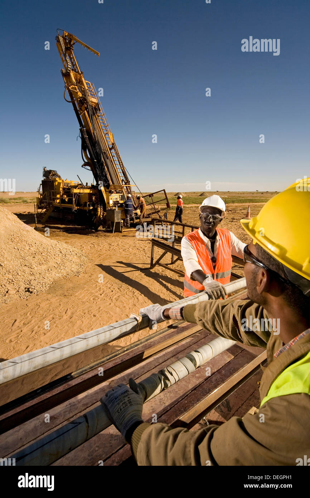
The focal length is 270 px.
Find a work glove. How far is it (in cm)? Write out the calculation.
Pixel: (124, 406)
Opposite edges: (125, 440), (130, 378)
Apparent size = √((130 - 125)² + (440 - 378)²) = 62 px
Actual size ≈ 16.8 cm
Distance from the camera = focal length × actual size / apparent size = 270 × 16.8 / 62 = 73.2 cm
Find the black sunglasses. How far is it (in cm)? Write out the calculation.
Pixel: (259, 263)
Opposite edges: (243, 252), (292, 285)
Apparent size = √((292 - 243)² + (285 - 252)²) = 59 px
Actual size ≈ 15.2 cm
Distance from the camera = focal length × actual size / apparent size = 270 × 15.2 / 59 = 69.6 cm
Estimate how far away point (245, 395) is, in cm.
102.2
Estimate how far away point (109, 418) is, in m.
0.716
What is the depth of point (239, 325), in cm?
85.4
